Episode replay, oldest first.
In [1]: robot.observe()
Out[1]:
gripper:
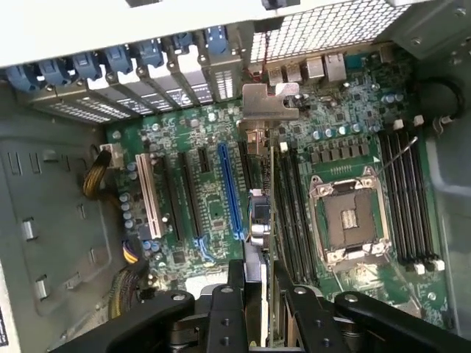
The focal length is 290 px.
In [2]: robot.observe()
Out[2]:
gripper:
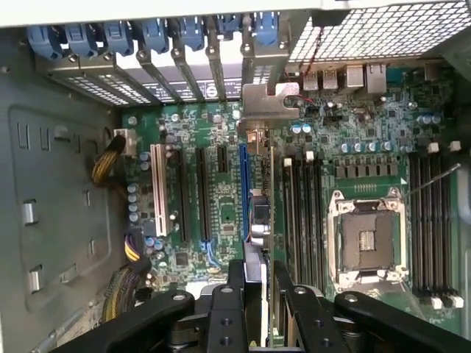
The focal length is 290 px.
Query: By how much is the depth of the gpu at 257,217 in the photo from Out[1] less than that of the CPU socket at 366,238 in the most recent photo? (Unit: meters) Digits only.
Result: 0.134
